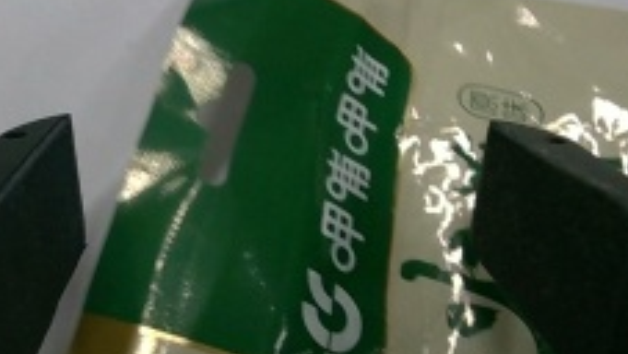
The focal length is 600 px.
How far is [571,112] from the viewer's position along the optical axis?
128 millimetres

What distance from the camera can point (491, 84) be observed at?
5.12 inches

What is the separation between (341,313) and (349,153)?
1.17 inches

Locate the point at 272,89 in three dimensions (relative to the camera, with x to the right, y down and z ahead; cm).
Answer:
(-0.7, -1.5, 10.3)

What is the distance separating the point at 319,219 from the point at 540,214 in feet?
0.107

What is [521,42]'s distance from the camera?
13.8 centimetres

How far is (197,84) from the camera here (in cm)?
9.8

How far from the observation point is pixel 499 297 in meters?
0.108

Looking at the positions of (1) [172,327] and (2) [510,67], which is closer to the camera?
(1) [172,327]

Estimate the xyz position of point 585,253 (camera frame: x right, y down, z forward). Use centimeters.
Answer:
(3.4, 1.0, 8.1)

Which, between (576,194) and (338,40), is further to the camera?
(338,40)

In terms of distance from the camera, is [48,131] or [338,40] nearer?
[48,131]

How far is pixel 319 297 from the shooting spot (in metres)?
0.094

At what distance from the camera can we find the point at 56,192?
86mm

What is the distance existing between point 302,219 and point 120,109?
49 mm

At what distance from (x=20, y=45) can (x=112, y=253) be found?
6.7 centimetres

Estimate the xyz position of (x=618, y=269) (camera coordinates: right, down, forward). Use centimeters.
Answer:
(3.5, 1.1, 7.5)

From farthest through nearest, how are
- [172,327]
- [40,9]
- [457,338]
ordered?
[40,9], [457,338], [172,327]

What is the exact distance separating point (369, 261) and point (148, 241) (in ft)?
0.127

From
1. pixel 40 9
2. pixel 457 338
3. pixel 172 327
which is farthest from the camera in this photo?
pixel 40 9

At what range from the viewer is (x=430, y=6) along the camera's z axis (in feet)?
0.453

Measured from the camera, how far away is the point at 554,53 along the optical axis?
0.448ft
